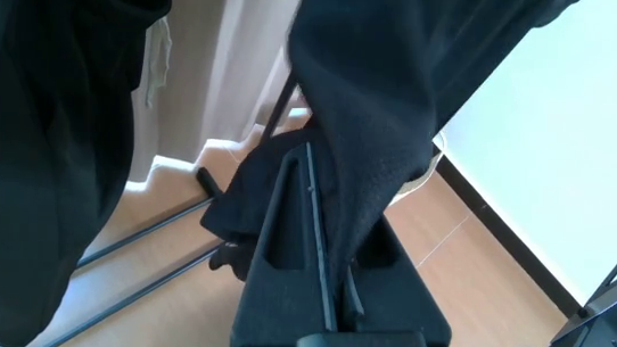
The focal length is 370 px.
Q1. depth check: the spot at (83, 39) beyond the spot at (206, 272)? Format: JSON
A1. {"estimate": false}

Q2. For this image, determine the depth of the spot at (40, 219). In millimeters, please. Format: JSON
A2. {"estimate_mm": 265}

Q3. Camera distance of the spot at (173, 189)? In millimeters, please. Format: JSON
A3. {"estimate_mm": 1252}

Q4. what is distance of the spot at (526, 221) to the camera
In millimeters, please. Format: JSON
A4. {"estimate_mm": 1520}

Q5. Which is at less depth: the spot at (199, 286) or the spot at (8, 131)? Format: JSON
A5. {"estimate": "spot at (8, 131)"}

